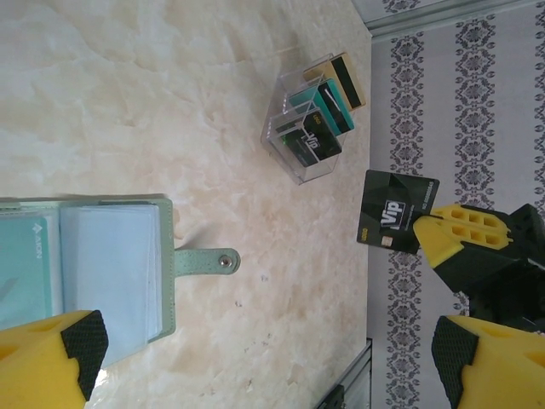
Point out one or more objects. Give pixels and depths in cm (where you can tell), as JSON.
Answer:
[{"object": "clear stand", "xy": [294, 163]}, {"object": "black credit card", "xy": [396, 209], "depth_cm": 27.4}]

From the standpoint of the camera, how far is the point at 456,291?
27.3 cm

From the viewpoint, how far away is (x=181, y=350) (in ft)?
0.89

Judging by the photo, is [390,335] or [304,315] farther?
[390,335]

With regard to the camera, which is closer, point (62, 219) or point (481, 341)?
point (481, 341)

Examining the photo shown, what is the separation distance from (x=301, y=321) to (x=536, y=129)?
0.58 m

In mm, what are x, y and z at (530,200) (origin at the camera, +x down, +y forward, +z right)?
(-13, 629, 501)

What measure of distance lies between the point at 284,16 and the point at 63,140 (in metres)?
0.33

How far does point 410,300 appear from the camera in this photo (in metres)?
0.73

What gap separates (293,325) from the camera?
0.44 metres

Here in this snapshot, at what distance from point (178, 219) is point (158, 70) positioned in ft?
0.38

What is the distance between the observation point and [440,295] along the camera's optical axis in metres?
0.70

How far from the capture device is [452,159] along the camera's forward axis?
27.63 inches

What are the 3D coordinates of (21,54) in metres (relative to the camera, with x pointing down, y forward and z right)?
(-0.080, 0.174, -0.129)

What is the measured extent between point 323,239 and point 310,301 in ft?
0.32

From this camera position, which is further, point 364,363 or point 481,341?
point 364,363

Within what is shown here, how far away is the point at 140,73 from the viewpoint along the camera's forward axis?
0.24 m

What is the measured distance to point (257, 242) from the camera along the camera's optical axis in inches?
14.45
